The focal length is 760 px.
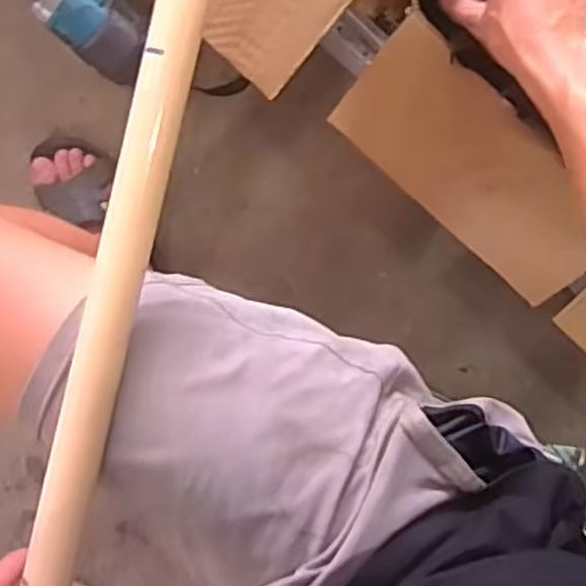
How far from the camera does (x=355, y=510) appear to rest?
1.498ft

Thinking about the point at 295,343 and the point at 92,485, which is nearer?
the point at 92,485

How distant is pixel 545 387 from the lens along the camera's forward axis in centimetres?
91.3

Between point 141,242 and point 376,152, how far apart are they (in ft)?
1.050

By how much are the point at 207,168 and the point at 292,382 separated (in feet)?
1.599

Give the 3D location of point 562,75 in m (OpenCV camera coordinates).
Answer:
(0.174, -0.141, 0.469)

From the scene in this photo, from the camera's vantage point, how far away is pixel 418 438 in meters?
0.457

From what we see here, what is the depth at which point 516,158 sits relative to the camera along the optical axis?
61.7 centimetres

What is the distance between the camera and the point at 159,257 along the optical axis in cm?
92.8

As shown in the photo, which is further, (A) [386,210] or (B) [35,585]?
(A) [386,210]

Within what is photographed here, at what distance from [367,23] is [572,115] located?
0.332m

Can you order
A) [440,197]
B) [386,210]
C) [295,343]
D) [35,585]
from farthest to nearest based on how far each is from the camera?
[386,210]
[440,197]
[295,343]
[35,585]

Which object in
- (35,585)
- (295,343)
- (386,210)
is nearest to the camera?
(35,585)

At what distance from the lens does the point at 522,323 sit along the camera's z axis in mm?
900

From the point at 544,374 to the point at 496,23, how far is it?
51.2 centimetres

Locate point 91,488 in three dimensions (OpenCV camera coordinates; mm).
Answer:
(-110, 107, 442)

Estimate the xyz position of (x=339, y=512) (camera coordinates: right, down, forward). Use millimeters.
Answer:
(29, 128, 457)

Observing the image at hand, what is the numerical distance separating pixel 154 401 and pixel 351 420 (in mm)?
117

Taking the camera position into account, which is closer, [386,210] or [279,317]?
[279,317]

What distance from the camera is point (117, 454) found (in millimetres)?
455

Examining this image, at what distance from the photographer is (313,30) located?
629 millimetres

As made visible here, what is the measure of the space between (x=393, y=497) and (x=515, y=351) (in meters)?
0.510

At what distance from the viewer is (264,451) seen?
45.7 cm
